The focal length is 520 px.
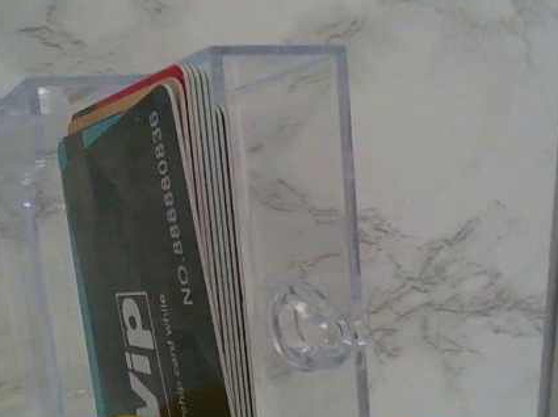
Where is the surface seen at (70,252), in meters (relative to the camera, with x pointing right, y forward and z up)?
(-0.065, 0.158, -0.014)

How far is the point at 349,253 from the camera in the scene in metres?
0.207

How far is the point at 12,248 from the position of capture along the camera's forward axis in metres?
0.151

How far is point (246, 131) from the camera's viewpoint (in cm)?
18.5

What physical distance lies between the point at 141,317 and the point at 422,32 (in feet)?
0.590

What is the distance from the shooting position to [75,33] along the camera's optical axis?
0.158 metres

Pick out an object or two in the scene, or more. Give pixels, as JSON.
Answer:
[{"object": "clear tray", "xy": [293, 122]}]

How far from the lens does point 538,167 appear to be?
0.258 metres

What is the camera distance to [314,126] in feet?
0.650

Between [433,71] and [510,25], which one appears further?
[510,25]

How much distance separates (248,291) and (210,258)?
11.2 centimetres

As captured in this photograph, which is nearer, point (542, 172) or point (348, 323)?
point (348, 323)

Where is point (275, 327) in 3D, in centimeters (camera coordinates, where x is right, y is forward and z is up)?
(-0.2, 19.2, -4.5)

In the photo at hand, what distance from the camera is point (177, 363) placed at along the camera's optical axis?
8.5cm

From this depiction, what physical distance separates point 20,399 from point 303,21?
16.1cm

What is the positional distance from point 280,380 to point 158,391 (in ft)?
0.362

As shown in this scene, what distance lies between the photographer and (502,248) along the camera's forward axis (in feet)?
0.813
